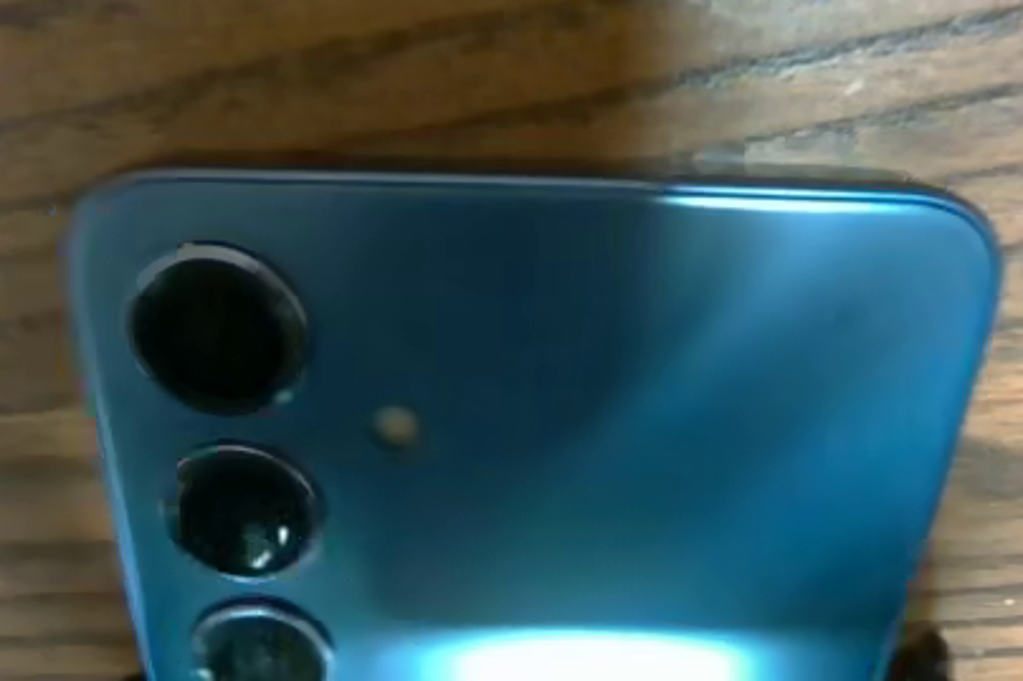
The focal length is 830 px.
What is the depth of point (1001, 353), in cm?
7.5
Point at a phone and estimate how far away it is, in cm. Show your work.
Location: (527, 418)
Edge pixels: (117, 526), (928, 526)
Size in the image = 928 - 117 = 811 px
True size ≈ 7.5 cm
Distance = focal length · true size / size in the image = 830 · 7.5 / 811 = 7.7 cm
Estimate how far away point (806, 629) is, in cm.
8.0
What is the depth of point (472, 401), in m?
0.07
